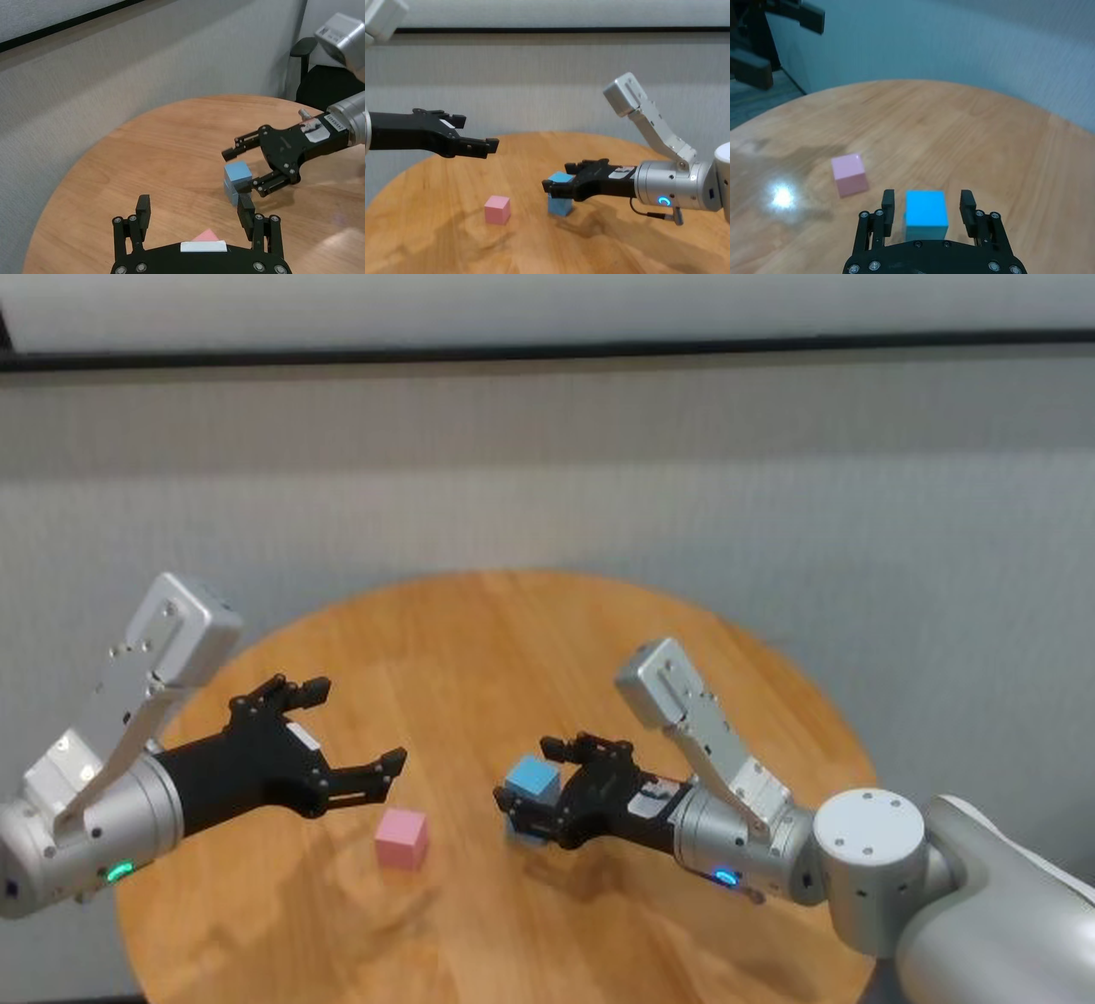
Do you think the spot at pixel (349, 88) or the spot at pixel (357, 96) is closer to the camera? the spot at pixel (357, 96)
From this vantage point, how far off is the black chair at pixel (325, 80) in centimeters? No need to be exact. about 111 cm
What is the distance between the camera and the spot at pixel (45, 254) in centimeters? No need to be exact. about 33 cm
